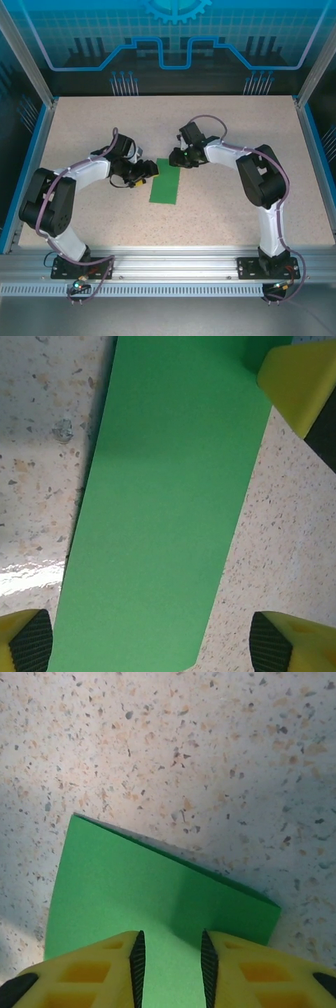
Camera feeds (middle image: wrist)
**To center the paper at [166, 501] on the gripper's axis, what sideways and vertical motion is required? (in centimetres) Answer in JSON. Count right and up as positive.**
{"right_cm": 0.7, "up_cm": 0.7}

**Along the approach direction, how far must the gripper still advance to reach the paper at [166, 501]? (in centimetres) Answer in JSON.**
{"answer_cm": 6.8}

